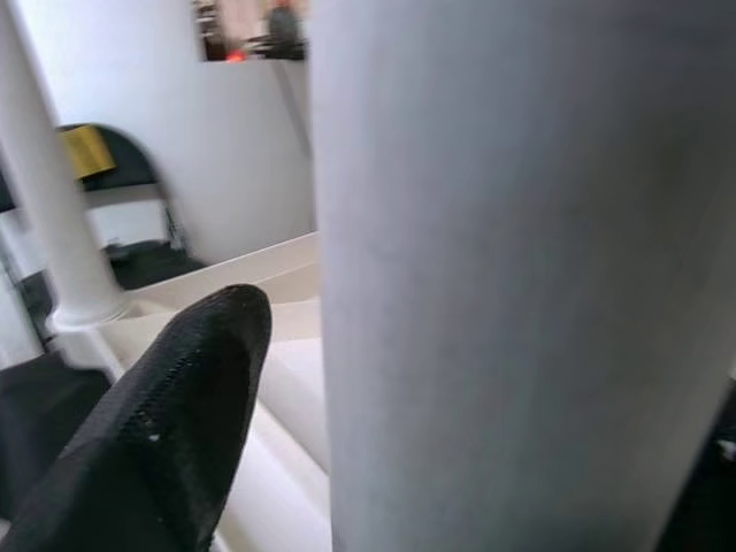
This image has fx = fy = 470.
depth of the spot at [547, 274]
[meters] Maybe 0.056 meters.
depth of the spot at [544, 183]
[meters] Maybe 0.075 meters.
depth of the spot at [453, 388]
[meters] Maybe 0.061 meters.
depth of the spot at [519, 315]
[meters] Maybe 0.057 meters.
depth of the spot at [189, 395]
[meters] Maybe 0.063 meters.
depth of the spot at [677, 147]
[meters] Maybe 0.070 meters.
